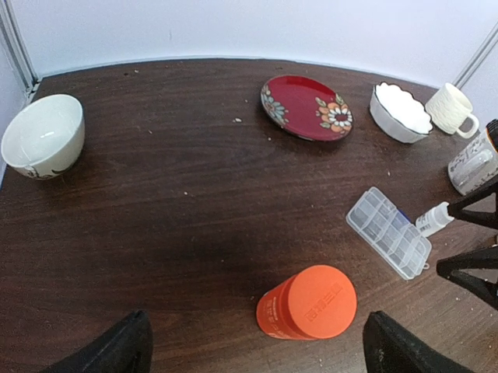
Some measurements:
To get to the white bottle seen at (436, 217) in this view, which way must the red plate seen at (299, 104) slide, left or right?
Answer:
right
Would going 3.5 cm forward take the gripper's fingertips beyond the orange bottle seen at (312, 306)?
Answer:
nope
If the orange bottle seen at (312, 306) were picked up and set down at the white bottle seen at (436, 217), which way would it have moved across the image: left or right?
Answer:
right
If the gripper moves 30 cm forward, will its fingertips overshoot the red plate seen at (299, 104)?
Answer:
nope
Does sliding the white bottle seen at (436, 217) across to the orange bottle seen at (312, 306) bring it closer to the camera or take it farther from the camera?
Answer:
closer
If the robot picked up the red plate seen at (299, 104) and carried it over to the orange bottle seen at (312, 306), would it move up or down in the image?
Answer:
down
